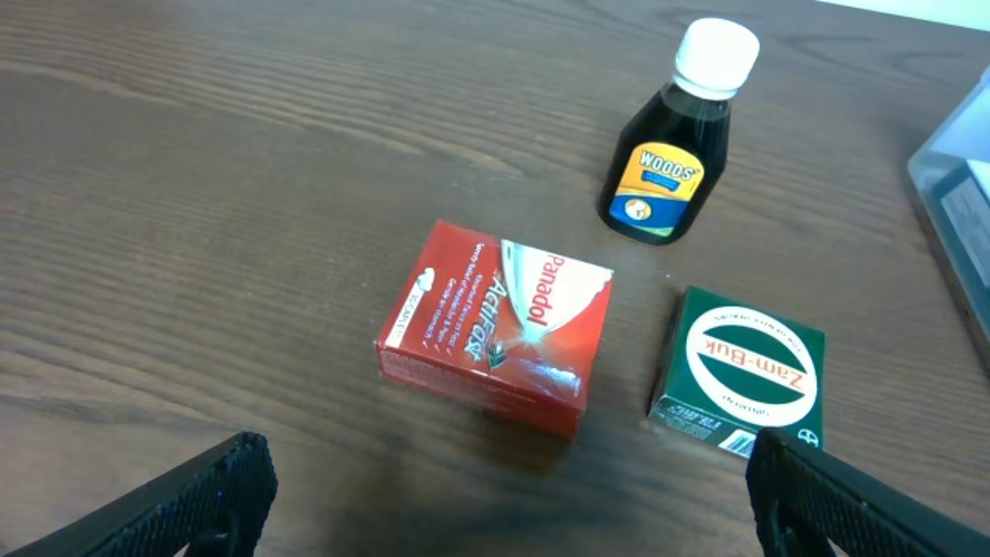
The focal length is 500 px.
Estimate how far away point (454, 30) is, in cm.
40.2
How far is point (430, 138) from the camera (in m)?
0.320
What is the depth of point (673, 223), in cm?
26.6
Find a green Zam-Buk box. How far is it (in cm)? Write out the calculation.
Location: (744, 356)
Edges: (665, 352), (822, 408)
Apparent size = sqrt((822 - 665)^2 + (408 - 352)^2) = 167 px
Real size ≈ 6.5 cm
Depth = focal length * real size / apparent size = 500 * 6.5 / 167 = 19.5 cm
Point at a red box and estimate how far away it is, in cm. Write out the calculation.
Location: (489, 334)
Edges: (401, 297), (595, 355)
Apparent size = sqrt((595 - 401)^2 + (355 - 297)^2) = 202 px
Real size ≈ 8.3 cm
Depth = focal length * real size / apparent size = 500 * 8.3 / 202 = 20.5 cm
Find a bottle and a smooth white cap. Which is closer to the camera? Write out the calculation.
Bottle: at (669, 161), depth ≈ 23.8 cm
Smooth white cap: at (720, 45), depth ≈ 20.3 cm
Compare the depths: 20.3 < 23.8
Closer: smooth white cap
